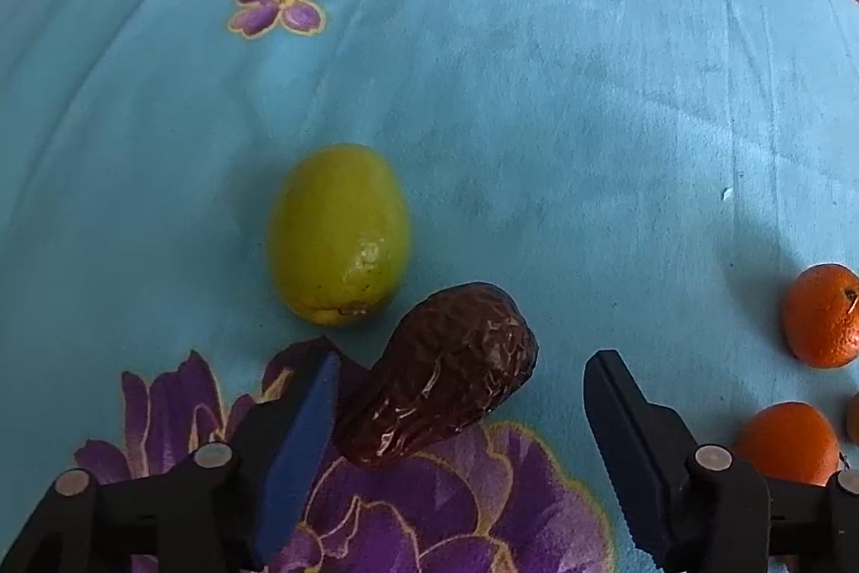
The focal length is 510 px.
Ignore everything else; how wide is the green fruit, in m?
About 0.038m.
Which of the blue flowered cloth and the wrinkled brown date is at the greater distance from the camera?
The blue flowered cloth.
